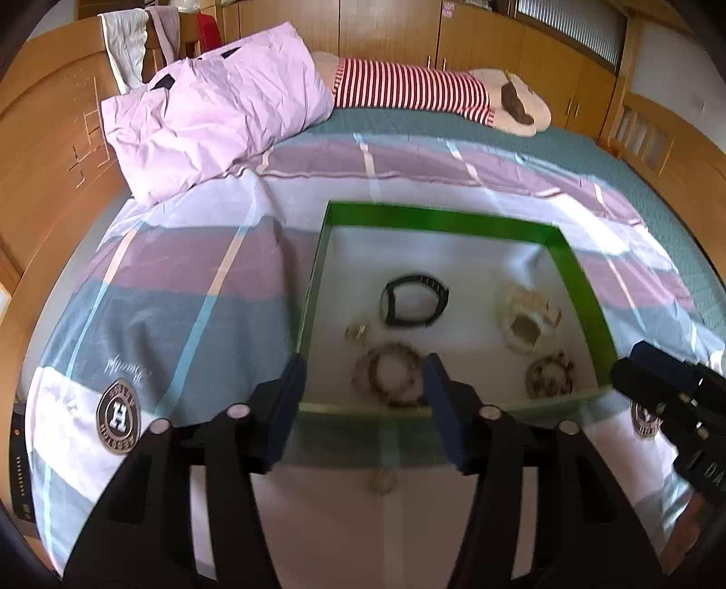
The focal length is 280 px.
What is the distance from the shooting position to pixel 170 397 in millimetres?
204

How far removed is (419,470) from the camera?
18.4 centimetres

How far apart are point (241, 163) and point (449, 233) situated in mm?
416

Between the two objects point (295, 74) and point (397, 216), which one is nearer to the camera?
point (397, 216)

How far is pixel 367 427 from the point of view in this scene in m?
0.196

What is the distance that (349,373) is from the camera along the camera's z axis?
235 millimetres

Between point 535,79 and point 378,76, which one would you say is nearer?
point 378,76

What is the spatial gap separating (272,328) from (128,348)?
0.180 metres

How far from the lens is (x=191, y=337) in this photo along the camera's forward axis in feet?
0.820

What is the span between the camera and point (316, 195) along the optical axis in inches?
16.16

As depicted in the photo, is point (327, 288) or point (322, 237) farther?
point (327, 288)

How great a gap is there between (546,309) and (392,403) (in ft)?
0.533

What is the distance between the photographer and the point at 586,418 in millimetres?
196

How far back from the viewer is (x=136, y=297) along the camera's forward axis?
10.84 inches

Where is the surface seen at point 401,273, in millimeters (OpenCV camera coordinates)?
(43, -16, 310)

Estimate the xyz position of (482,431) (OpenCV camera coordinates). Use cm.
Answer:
(3.6, 4.3, 7.1)

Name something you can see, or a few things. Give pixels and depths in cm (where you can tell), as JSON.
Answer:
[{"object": "pale chunky bracelet", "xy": [529, 317]}, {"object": "small ring", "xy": [382, 480]}, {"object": "brown beaded bracelet", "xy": [399, 351]}, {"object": "lilac pillow", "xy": [218, 109], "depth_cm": 38.9}, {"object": "striped plush toy", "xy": [418, 91], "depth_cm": 71.9}, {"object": "dark speckled bracelet", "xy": [549, 376]}]

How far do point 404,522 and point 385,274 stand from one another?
0.247m
